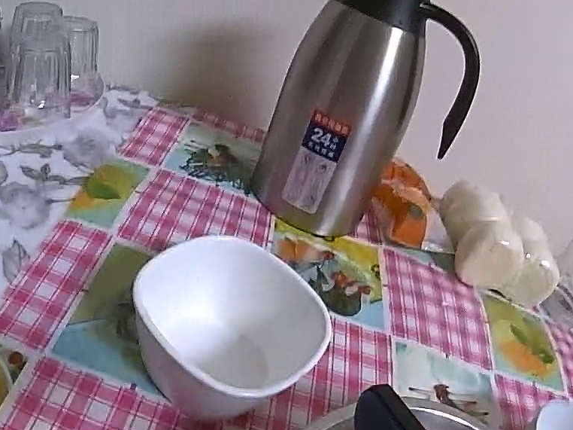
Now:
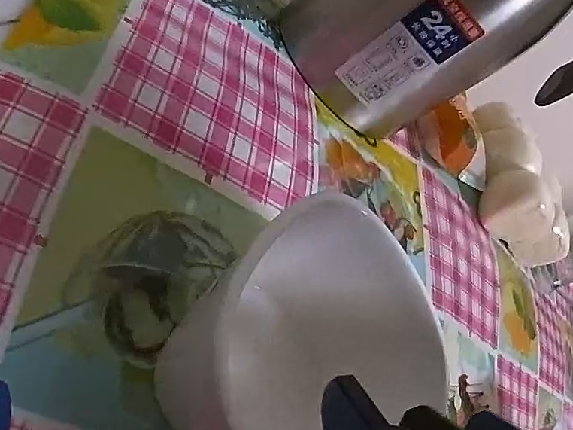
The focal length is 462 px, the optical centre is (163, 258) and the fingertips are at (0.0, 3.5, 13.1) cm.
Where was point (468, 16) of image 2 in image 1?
[334, 120]
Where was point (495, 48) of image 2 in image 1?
[379, 133]
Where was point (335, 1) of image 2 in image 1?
[271, 150]
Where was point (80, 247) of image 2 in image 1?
[105, 294]
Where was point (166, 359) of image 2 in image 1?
[141, 335]
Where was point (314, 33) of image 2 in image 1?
[269, 176]
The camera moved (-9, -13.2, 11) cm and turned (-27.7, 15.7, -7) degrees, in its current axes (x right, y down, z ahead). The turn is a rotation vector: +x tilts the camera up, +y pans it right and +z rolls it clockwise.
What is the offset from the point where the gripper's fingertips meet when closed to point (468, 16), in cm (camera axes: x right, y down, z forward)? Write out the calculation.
Match in image 1: (334, 120)
Lens distortion: too large to triangulate
Depth ≈ 18.8 cm
Right of the camera ≈ 16.9 cm
Down from the camera ≈ -13.4 cm
Offset = (right, down, depth) − fingertips = (16.9, -13.4, 18.8) − (0.0, 3.5, 13.1) = (16.9, -16.9, 5.7) cm
Would the fingertips close on that exact spot? no
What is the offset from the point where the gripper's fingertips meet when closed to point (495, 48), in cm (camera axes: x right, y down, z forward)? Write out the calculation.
Match in image 1: (379, 133)
Lens distortion: too large to triangulate
Depth ≈ 20.3 cm
Right of the camera ≈ 19.9 cm
Down from the camera ≈ -12.6 cm
Offset = (right, down, depth) − fingertips = (19.9, -12.6, 20.3) − (0.0, 3.5, 13.1) = (19.9, -16.1, 7.2) cm
Would the fingertips close on that exact spot? no
